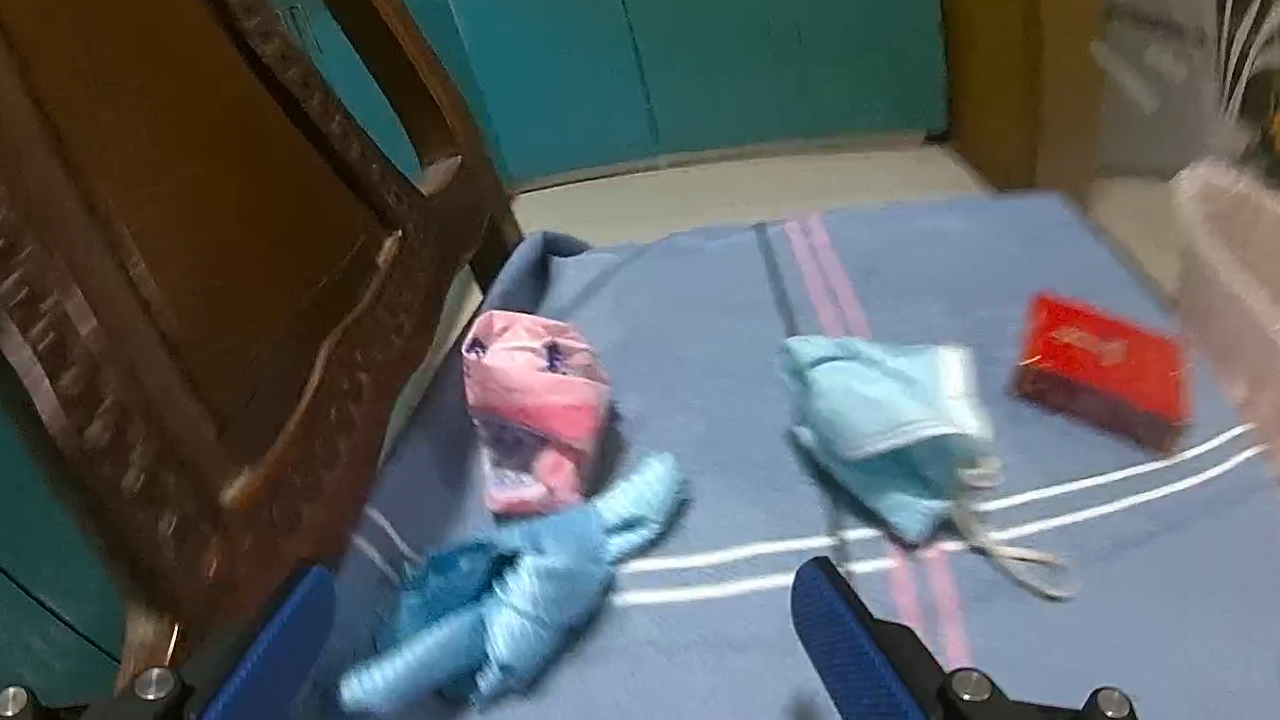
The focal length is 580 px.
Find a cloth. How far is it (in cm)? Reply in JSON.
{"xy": [491, 607], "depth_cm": 18.8}
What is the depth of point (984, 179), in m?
1.099
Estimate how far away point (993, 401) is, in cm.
20.4
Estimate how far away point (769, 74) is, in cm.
123.8
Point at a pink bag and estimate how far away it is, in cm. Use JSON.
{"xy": [534, 381], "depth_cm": 22.3}
